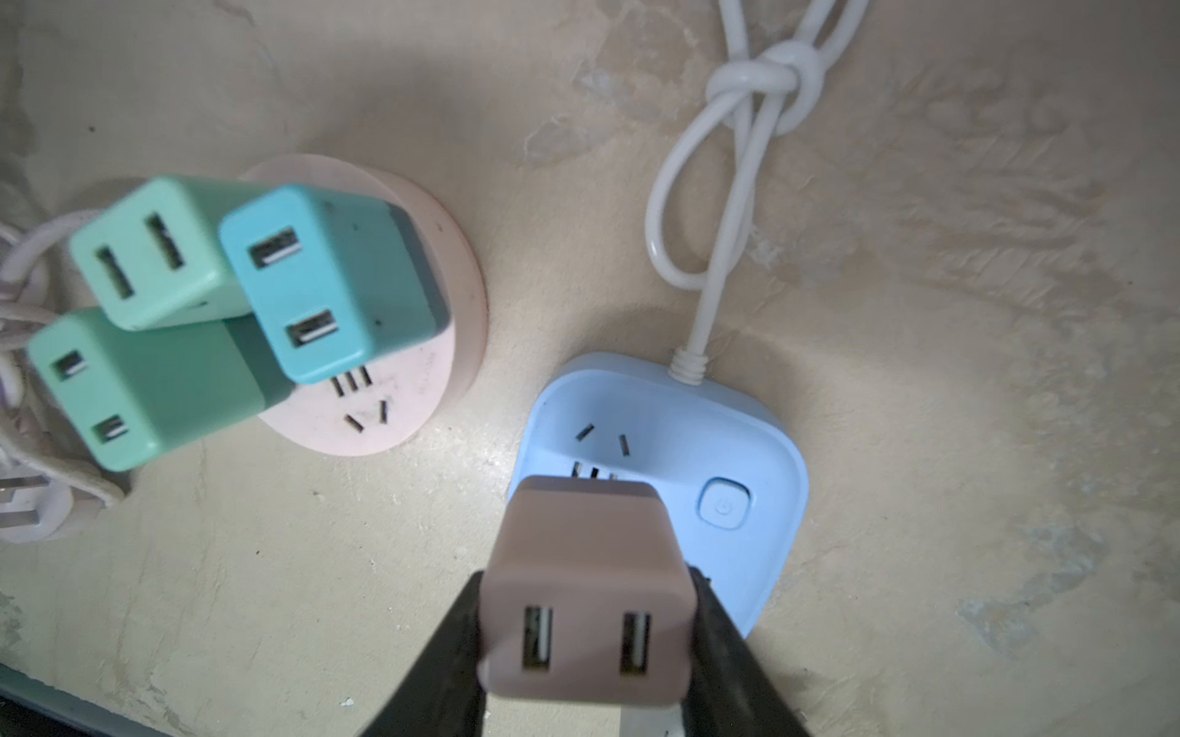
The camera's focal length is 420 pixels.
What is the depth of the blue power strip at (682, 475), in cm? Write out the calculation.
Actual size ≈ 9.5 cm
Edge pixels: (544, 389), (791, 544)
Apparent size = √((791 - 544)² + (544 - 389)²) = 292 px
Distance from the camera = focal length × actual size / apparent size = 420 × 9.5 / 292 = 13.7 cm
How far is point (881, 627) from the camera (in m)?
0.174
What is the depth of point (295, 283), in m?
0.094
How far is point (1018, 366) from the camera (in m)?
0.144
